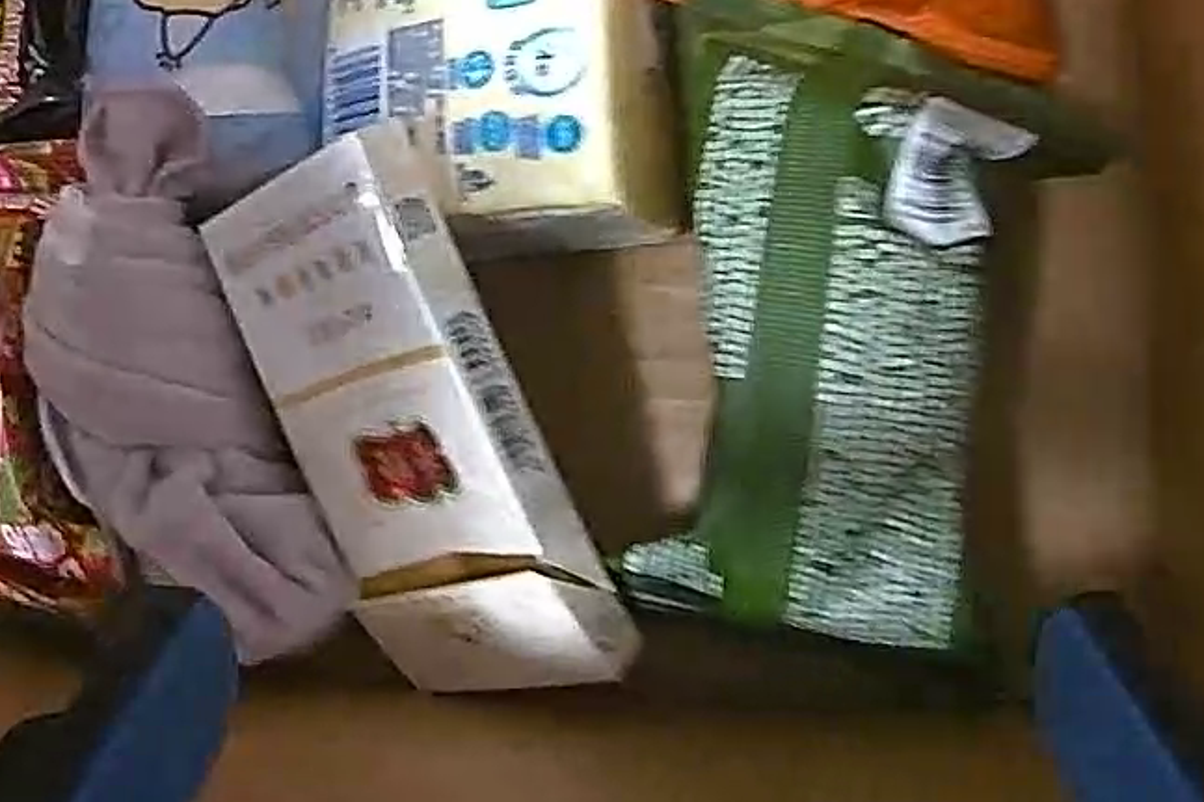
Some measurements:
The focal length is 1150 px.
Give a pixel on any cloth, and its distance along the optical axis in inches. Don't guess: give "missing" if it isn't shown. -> <177, 369>, 8.6 inches
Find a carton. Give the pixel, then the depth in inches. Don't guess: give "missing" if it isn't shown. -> <438, 425>, 7.8 inches
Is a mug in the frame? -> no
